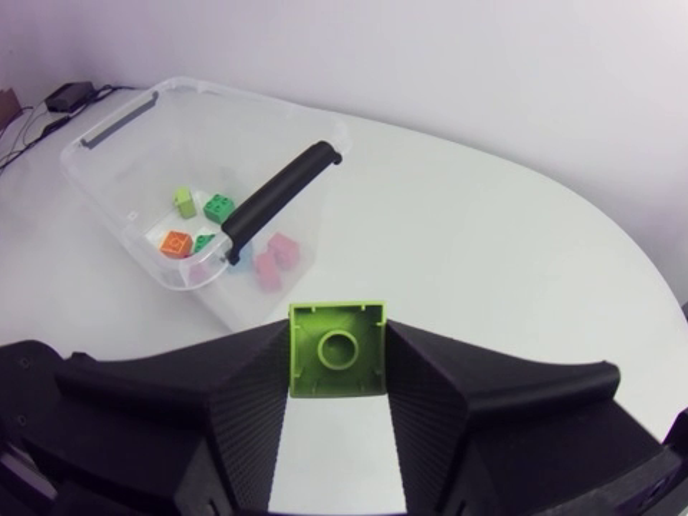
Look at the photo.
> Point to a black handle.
(277, 194)
